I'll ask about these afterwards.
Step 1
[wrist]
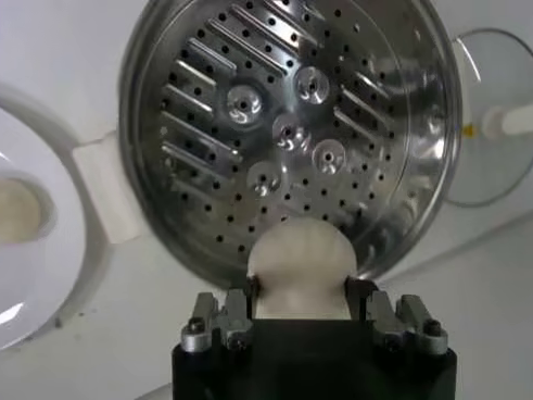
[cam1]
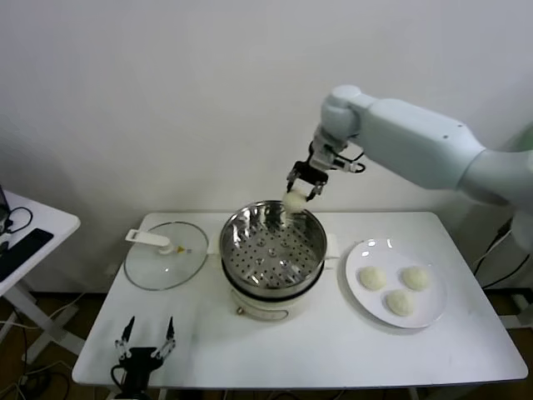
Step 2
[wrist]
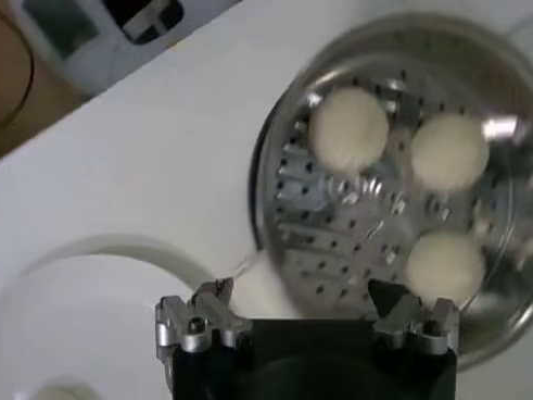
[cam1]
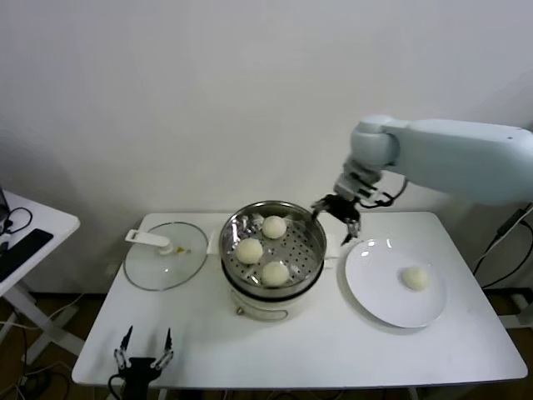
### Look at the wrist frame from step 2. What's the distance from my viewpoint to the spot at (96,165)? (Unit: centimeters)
45.4 cm

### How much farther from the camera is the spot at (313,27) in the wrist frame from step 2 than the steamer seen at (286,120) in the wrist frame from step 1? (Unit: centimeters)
14.2 cm

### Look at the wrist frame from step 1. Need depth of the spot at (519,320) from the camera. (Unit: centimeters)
44.4 cm

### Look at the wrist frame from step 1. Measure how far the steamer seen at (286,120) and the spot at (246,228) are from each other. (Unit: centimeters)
11.6 cm

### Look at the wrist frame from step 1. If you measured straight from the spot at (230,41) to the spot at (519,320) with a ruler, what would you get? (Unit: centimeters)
48.1 cm

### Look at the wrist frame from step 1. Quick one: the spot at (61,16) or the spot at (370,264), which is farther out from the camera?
the spot at (61,16)

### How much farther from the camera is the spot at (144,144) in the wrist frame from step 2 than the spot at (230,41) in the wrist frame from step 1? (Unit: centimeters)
13.3 cm

